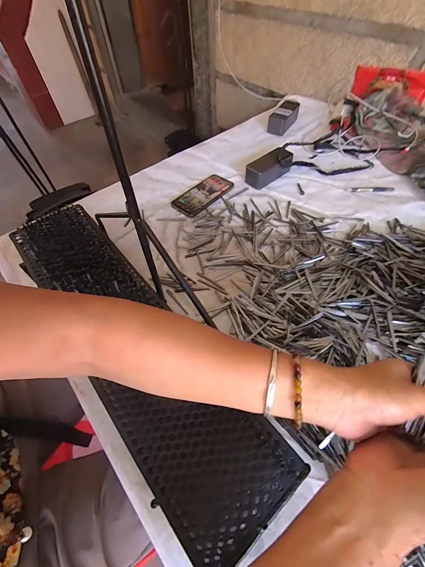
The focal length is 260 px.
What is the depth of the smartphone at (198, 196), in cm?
65.0
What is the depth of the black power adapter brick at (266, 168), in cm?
67.7
